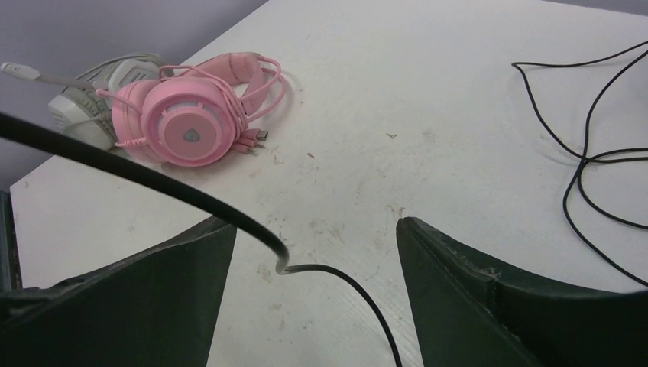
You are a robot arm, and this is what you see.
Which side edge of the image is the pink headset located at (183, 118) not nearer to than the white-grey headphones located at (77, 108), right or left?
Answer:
left
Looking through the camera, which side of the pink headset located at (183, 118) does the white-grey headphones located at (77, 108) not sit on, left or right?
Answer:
right
